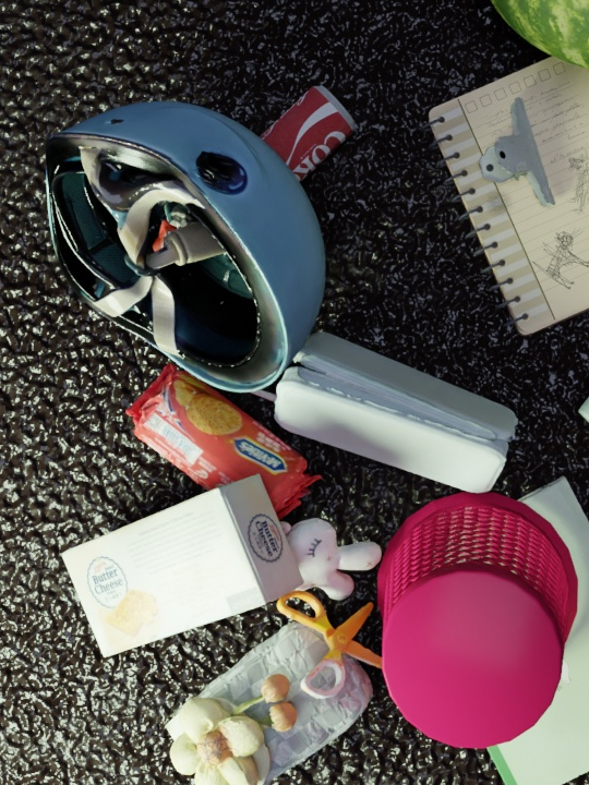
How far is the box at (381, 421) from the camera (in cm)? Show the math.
Endpoints: (284, 372), (507, 461)
Actual size ≈ 21.3 cm
Size in the image = √((507 − 284)² + (461 − 372)²) = 240 px
Focal length ≈ 1000 px
Distance = focal length × actual size / size in the image = 1000 × 21.3 / 240 = 88.8 cm
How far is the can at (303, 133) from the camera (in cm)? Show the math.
Endpoints: (281, 157), (340, 102)
Actual size ≈ 7.3 cm
Size in the image = √((340 − 281)² + (157 − 102)²) = 81 px
Distance = focal length × actual size / size in the image = 1000 × 7.3 / 81 = 90.1 cm
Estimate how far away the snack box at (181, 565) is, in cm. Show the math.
Endpoints: (83, 611), (283, 529)
Actual size ≈ 18.8 cm
Size in the image = √((283 − 83)² + (611 − 529)²) = 216 px
Distance = focal length × actual size / size in the image = 1000 × 18.8 / 216 = 87.0 cm
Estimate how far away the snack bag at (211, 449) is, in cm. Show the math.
Endpoints: (146, 389), (299, 504)
Actual size ≈ 17.3 cm
Size in the image = √((299 − 146)² + (504 − 389)²) = 191 px
Distance = focal length × actual size / size in the image = 1000 × 17.3 / 191 = 90.6 cm
